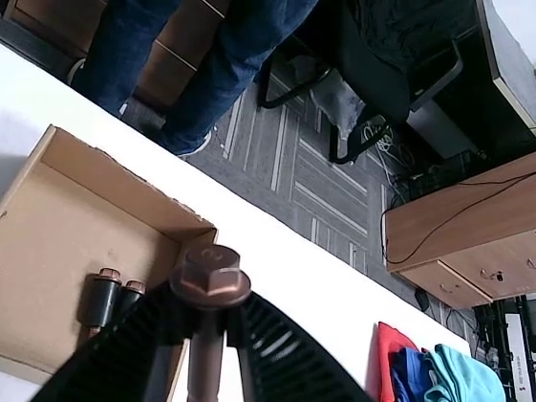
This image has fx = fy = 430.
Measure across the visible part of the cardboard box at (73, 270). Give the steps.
True span ≈ 16.6 cm
Opposite edges: (8, 372), (135, 176)
Span in pixels = √((135 - 8)² + (372 - 176)²) = 234 px
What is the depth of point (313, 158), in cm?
205.8
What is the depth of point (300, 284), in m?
0.510
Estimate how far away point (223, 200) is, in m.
0.481
